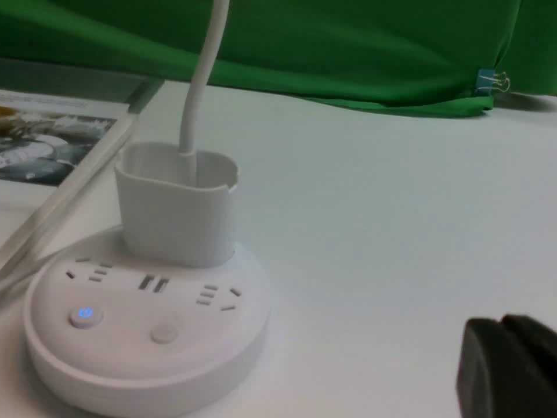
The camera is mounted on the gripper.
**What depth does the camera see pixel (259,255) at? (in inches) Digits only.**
14.5

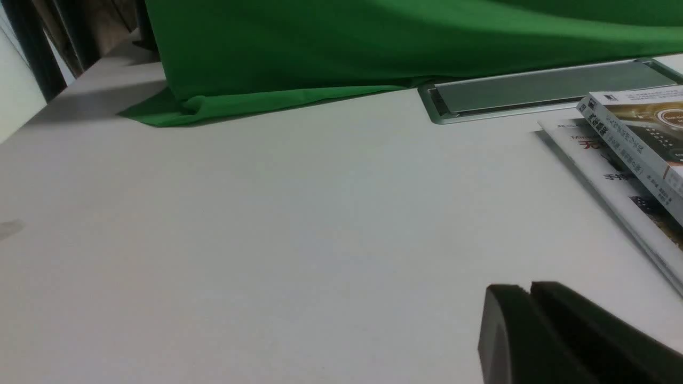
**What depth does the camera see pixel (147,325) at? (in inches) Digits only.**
13.2

